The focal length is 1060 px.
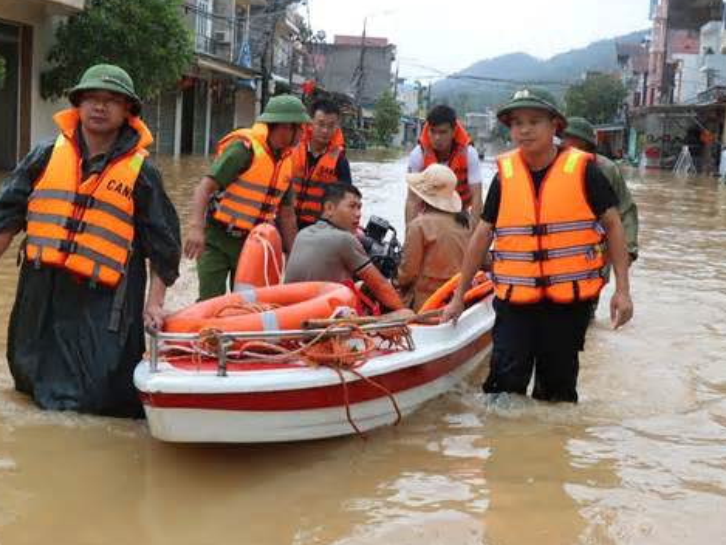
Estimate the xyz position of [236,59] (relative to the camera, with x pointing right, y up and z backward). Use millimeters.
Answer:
(-4627, 7756, -38420)

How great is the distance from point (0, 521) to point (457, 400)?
283cm

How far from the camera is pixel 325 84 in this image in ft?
241

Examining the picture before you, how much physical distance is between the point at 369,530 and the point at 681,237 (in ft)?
43.1

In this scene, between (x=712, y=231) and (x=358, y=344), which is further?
(x=712, y=231)

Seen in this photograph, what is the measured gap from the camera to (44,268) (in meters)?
4.86

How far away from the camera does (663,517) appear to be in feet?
14.4

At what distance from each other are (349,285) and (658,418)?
74.6 inches

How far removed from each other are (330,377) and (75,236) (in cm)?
131

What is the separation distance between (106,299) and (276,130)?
182 centimetres

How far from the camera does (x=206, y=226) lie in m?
6.38

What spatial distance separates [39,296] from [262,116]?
1.97m

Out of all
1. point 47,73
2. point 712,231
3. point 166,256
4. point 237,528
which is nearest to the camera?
point 237,528

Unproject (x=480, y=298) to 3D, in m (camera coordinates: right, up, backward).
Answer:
(0.73, -0.16, -6.56)

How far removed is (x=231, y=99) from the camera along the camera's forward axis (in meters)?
39.7

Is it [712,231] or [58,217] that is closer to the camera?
[58,217]

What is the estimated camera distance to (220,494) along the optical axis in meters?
4.34

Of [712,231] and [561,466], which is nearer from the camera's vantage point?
[561,466]

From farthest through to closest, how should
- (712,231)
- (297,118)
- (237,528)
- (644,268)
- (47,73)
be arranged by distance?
(47,73) > (712,231) > (644,268) > (297,118) > (237,528)

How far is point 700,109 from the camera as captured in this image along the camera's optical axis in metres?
44.1

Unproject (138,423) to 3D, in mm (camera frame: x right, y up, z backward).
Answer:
(-1058, -711, -4973)

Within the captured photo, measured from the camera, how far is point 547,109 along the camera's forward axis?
489 centimetres

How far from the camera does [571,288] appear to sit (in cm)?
499
